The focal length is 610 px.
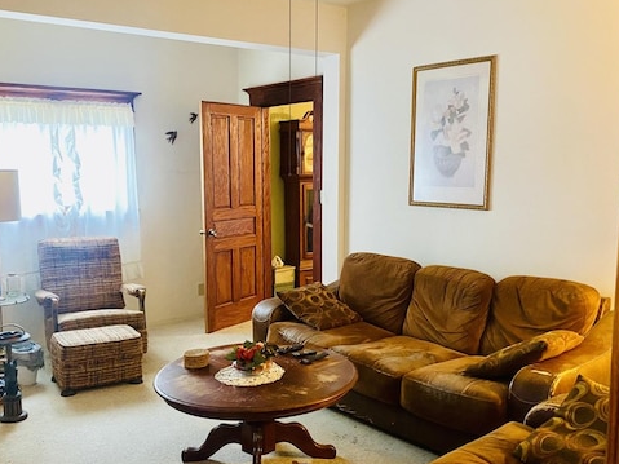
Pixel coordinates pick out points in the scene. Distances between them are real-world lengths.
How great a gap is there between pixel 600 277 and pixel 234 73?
406cm

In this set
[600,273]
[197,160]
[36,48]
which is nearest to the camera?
[600,273]

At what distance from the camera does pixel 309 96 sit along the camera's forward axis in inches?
209

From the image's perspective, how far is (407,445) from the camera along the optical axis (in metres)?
3.31

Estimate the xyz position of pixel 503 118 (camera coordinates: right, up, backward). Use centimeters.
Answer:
(119, 70, -387)

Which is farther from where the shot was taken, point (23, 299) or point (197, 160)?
point (197, 160)

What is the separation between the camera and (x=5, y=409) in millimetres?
3586

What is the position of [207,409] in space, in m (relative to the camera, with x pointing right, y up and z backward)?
(-0.44, -0.76, -2.58)

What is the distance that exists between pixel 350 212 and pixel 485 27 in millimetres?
1688

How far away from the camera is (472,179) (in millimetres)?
4056

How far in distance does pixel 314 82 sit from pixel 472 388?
3.13m

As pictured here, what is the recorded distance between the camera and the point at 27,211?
16.2 feet

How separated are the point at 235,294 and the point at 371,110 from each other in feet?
7.02

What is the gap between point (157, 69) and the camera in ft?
18.5

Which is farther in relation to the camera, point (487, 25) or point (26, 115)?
point (26, 115)

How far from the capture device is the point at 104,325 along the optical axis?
14.9 feet

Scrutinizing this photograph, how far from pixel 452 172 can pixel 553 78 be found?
85 centimetres

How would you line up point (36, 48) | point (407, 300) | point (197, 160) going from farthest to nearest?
1. point (197, 160)
2. point (36, 48)
3. point (407, 300)

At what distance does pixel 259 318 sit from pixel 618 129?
2.42 metres

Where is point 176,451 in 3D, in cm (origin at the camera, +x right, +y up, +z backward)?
(-72, -118, -322)

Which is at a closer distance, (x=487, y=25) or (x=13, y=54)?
(x=487, y=25)

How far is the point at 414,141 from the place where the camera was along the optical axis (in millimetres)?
4377

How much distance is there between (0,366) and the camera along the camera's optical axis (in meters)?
4.44
